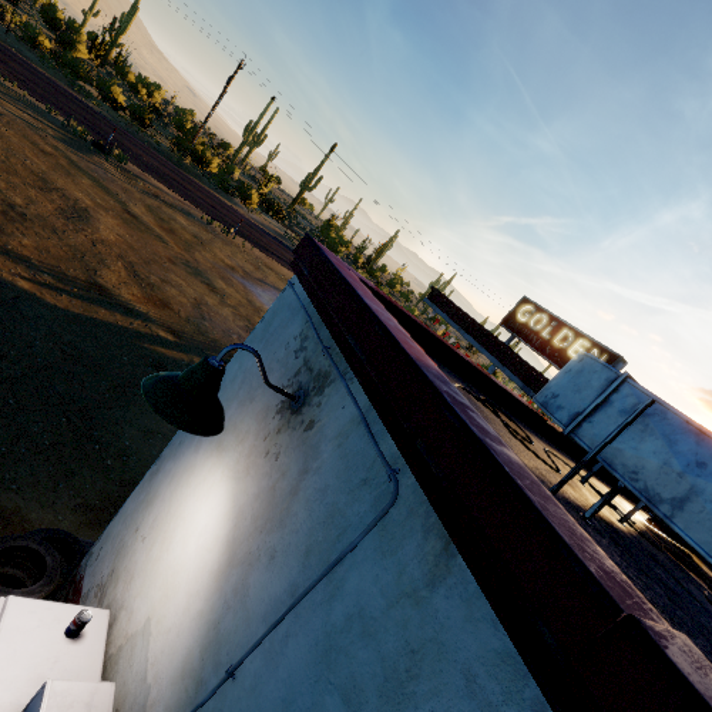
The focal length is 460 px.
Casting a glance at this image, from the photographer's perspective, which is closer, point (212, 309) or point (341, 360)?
point (341, 360)

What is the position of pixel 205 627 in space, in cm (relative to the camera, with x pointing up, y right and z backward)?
(-132, -73, -215)

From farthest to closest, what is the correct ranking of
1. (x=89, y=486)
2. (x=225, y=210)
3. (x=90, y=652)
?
(x=225, y=210), (x=89, y=486), (x=90, y=652)

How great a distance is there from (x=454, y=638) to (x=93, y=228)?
1494 cm

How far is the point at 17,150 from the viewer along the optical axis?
1427cm

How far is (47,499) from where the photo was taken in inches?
209

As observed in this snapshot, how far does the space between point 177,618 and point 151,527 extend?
100cm

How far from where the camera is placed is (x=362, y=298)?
7.78 ft

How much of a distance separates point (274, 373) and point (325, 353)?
546 mm

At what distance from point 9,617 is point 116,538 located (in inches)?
41.2

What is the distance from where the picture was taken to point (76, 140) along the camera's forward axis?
19.2m

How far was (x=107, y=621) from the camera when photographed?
117 inches

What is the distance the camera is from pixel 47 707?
216 centimetres

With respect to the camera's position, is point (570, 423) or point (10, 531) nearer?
point (570, 423)

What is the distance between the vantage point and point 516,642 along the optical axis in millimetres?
1066

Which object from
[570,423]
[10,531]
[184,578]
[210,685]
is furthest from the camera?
[10,531]

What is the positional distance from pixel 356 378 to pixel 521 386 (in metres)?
13.9

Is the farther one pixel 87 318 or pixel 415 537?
pixel 87 318

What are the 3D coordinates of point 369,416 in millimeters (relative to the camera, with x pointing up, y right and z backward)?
(-267, 58, -1979)

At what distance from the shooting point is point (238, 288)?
17844 mm

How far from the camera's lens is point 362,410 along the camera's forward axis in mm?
2035

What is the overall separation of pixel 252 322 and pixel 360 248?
64.3 metres

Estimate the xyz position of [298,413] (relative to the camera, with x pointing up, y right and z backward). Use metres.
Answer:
(-0.31, -0.31, -2.44)
